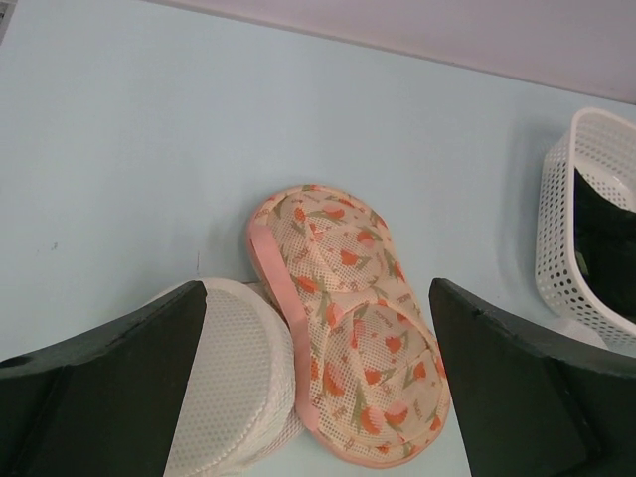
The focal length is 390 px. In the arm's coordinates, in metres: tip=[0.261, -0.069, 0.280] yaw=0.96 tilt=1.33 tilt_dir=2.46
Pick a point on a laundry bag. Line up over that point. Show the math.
Laundry bag: pixel (374, 395)
Where the gripper would land: (261, 355)
Gap right in the image ≈ 0.112 m
Gap up in the image ≈ -0.025 m
Image right, in the arm's axes = (cos(yaw), sin(yaw)) = (cos(0.96), sin(0.96)) = (0.574, 0.819)
Image up, in the arm's axes = (-sin(yaw), cos(yaw)) = (-0.819, 0.574)
Move = gap right × image right + gap up × image up = 0.112 × (0.574, 0.819) + (-0.025) × (-0.819, 0.574) = (0.085, 0.077) m
Goal = tip + move = (0.261, -0.069) + (0.085, 0.077) = (0.346, 0.008) m
Distance to move = √(0.085² + 0.077²) = 0.115 m
Already lined up (within 0.02 m)? 0.115 ≥ 0.02, so no
